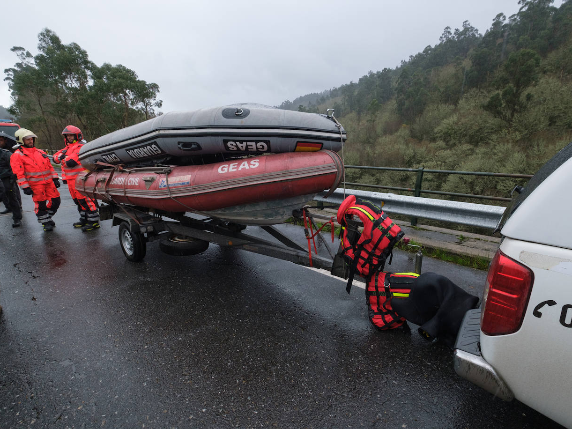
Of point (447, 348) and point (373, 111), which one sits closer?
point (447, 348)

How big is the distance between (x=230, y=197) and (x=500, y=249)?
2.04 metres

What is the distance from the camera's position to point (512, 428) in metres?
1.50

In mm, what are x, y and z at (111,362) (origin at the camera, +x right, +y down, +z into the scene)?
(-1257, 1063, 2030)

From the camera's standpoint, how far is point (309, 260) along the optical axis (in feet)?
8.40

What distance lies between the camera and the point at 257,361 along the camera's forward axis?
79.1 inches

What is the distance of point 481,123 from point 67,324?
2942 centimetres

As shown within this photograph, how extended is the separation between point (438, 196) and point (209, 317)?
16696 millimetres

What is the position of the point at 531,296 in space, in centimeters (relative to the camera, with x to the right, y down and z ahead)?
(94, 31, 108)

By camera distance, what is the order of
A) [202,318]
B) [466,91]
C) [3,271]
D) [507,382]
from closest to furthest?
[507,382]
[202,318]
[3,271]
[466,91]

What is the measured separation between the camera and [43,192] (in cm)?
522

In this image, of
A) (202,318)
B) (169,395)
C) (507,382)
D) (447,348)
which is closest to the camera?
(507,382)

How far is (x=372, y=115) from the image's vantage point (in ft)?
135

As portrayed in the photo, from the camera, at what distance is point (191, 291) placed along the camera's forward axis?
2.99 meters

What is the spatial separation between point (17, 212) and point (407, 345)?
7289 millimetres

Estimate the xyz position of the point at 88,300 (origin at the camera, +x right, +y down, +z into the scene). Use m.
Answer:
(-2.00, 0.87, 2.86)

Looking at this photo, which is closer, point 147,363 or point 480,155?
point 147,363

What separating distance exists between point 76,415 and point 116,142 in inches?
115

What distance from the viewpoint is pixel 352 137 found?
115ft

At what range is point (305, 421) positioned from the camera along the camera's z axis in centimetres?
157

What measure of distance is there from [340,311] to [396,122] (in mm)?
38491

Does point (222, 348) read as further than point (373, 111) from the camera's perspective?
No

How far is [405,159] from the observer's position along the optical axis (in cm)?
2371
